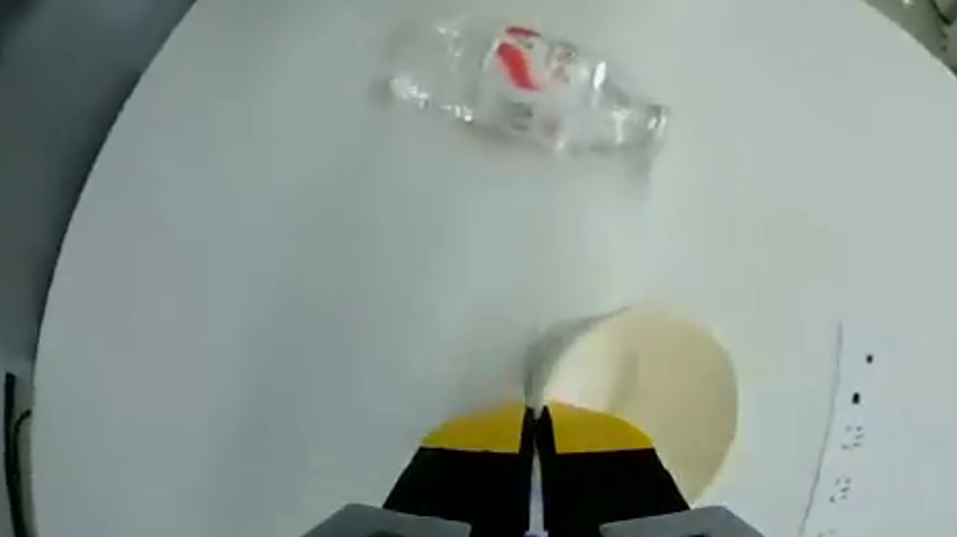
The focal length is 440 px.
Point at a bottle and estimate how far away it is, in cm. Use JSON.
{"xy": [505, 77], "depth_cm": 21.3}
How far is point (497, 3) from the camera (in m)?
0.300
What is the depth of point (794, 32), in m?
0.351
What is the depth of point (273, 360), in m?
0.197
